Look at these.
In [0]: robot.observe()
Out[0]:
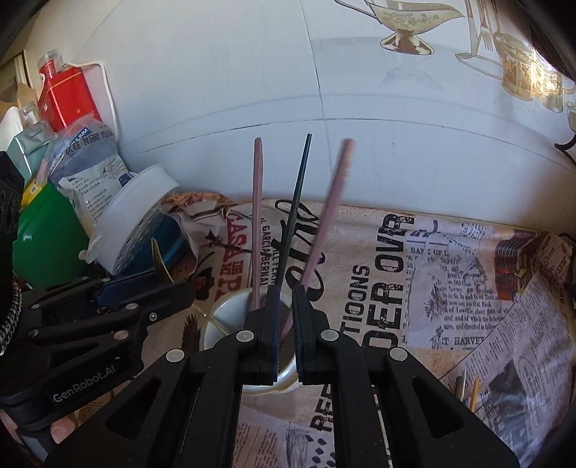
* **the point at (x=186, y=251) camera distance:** 33 cm.
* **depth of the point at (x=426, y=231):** 24 cm.
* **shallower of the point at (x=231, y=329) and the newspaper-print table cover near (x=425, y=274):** The point at (x=231, y=329).
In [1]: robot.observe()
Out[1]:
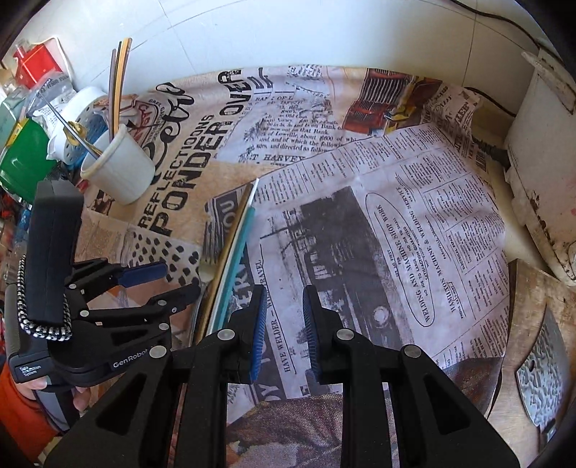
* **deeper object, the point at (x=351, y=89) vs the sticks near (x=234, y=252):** The point at (x=351, y=89).
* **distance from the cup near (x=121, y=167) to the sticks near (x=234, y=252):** 19 cm.
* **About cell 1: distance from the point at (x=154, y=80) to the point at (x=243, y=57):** 21 cm.
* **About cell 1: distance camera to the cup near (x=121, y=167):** 22 cm.
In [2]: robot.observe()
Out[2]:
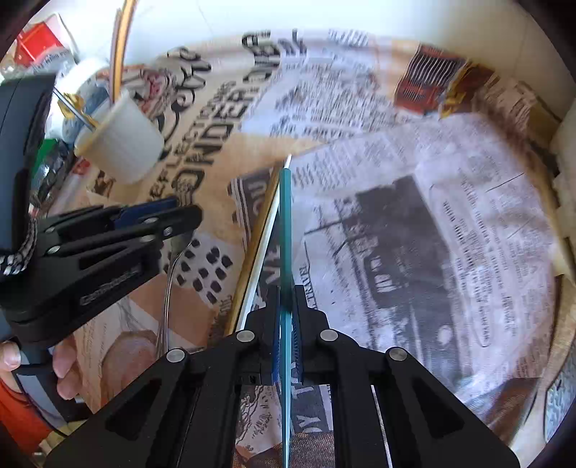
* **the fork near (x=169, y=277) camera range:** 17 cm.
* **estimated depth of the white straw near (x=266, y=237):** 15 cm.
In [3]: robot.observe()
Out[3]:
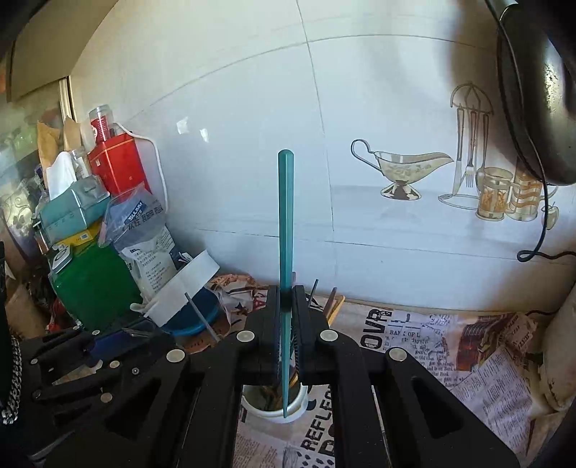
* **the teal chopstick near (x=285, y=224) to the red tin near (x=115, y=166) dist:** 47 cm.
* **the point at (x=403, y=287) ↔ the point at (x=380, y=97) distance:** 29 cm.
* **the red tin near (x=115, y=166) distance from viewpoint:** 37 cm.
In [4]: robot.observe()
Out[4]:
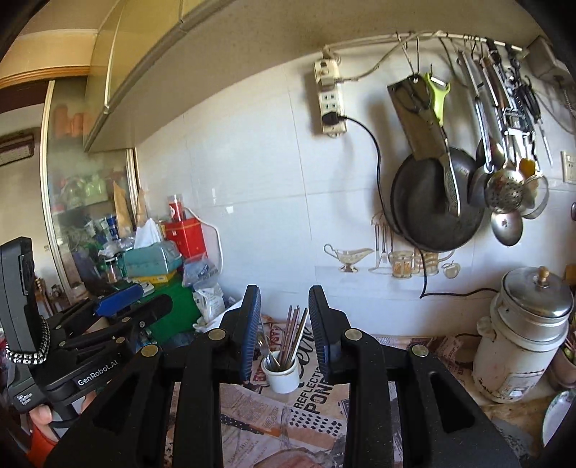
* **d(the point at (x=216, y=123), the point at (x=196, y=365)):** 73 cm.
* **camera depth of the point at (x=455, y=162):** 31 cm.
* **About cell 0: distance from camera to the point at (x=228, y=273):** 32 cm.
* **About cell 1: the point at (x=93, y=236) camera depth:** 27 cm.
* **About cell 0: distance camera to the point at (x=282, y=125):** 24 cm.
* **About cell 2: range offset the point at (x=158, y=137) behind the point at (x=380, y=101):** 4 cm.
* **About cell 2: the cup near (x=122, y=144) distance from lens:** 17 cm.
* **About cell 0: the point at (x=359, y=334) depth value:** 22 cm.
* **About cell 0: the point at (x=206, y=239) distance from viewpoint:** 37 cm.
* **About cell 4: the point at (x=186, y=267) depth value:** 66 cm.
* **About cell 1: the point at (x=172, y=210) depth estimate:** 24 cm.
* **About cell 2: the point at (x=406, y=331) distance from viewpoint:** 12 cm.
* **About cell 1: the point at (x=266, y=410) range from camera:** 14 cm.
